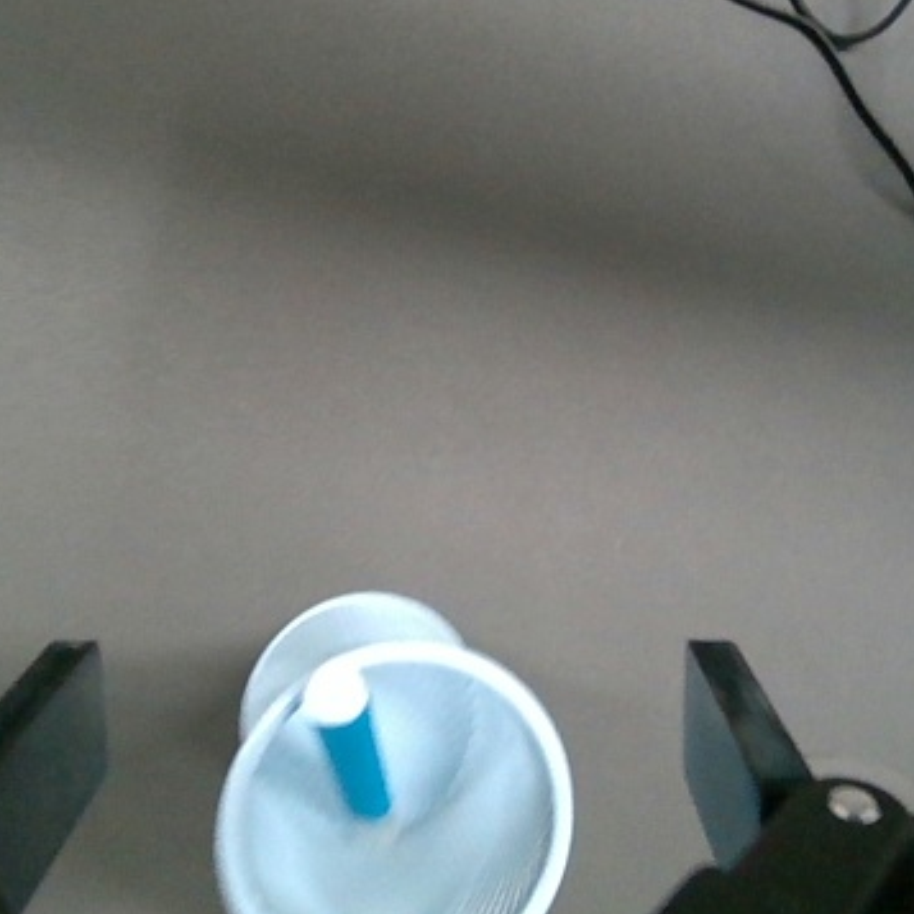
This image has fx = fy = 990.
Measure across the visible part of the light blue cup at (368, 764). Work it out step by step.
True span ~ 8.6 cm
Edge pixels: (231, 764), (567, 764)
Span in the image = 567 - 231 = 336 px
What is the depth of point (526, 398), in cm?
37.2
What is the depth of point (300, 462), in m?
0.35
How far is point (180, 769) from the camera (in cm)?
33.1
